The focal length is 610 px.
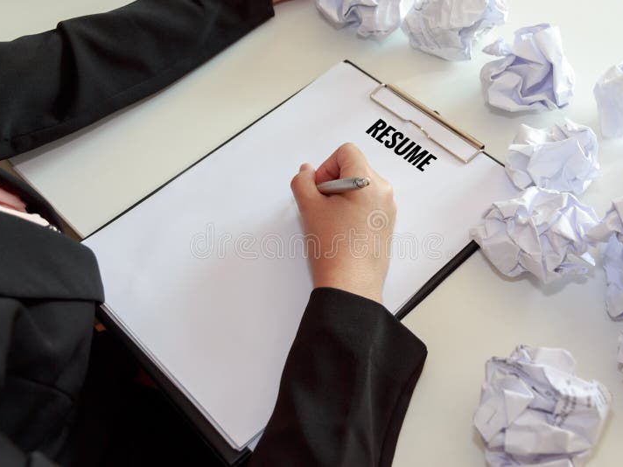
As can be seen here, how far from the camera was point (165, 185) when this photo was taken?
0.66 m

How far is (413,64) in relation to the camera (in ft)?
2.46

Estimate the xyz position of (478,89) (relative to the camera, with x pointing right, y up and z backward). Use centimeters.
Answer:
(20, 17, -73)

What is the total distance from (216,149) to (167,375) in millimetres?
259

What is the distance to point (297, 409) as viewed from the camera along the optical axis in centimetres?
50

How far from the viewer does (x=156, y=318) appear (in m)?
0.59

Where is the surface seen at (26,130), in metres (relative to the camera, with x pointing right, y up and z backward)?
(-0.32, 0.11, -0.68)

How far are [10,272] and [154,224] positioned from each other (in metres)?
0.17

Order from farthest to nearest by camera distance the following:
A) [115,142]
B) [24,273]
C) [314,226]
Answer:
1. [115,142]
2. [314,226]
3. [24,273]

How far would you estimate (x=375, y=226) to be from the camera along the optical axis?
0.59 m

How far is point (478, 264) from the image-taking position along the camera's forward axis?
610 millimetres

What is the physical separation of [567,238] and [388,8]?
1.19 ft

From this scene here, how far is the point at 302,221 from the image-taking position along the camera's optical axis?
634 millimetres

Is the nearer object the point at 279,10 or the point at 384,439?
the point at 384,439

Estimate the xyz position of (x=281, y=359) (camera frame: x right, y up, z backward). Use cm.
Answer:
(-3, -12, -56)

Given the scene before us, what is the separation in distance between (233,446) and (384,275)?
206 millimetres

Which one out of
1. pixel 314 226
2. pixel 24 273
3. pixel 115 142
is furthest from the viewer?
pixel 115 142

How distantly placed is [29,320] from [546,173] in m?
0.50

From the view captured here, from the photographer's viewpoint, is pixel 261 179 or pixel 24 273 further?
pixel 261 179

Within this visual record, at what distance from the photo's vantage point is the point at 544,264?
57 centimetres

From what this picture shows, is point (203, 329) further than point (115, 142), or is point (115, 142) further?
point (115, 142)

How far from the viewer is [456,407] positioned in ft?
1.77

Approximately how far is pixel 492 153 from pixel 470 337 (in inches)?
8.7
